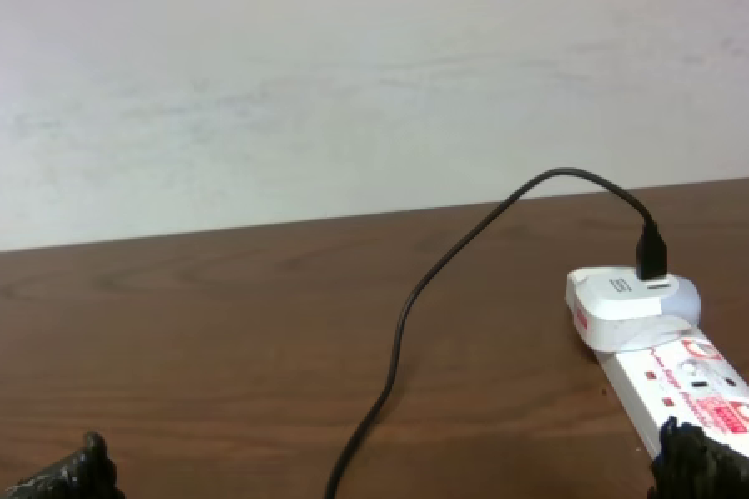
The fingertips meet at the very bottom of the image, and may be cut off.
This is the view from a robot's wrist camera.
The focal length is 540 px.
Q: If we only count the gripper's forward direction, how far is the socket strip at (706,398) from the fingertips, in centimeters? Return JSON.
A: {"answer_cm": 16.5}
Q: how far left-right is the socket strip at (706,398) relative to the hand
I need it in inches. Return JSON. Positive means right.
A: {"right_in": 6.8}
